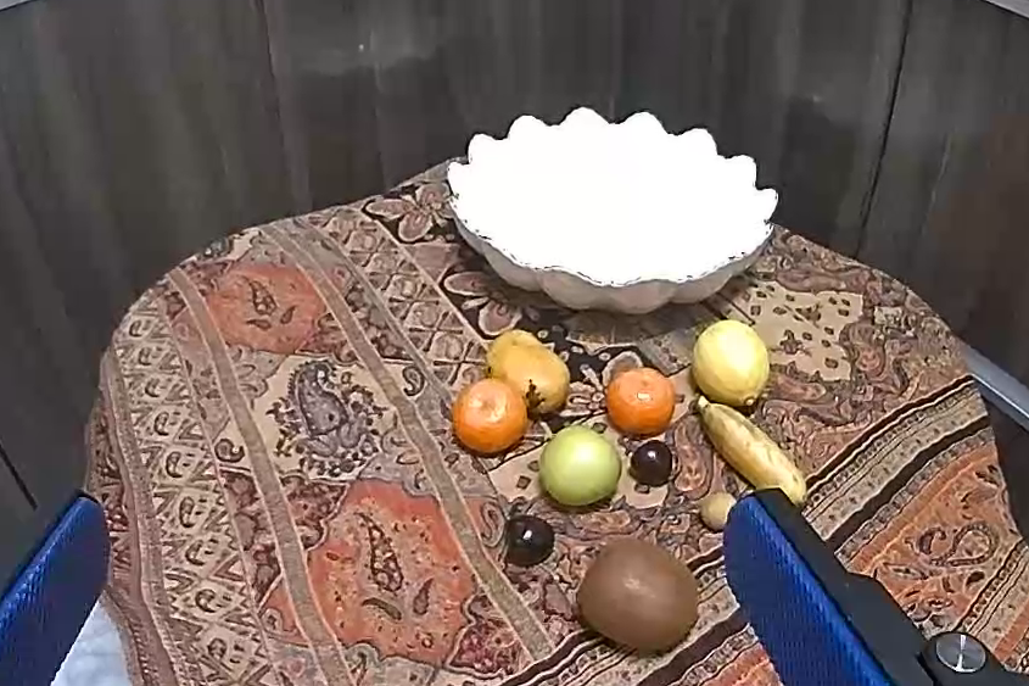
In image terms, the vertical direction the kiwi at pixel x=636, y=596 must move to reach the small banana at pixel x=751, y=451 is up.
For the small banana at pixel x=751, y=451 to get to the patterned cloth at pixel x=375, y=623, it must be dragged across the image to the left.
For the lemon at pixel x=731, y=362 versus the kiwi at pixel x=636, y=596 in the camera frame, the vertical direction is up.
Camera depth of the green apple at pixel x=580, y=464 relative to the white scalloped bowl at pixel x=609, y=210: closer.
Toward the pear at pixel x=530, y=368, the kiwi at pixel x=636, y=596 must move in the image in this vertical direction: up.
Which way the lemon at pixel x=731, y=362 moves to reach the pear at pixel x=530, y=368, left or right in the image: left.
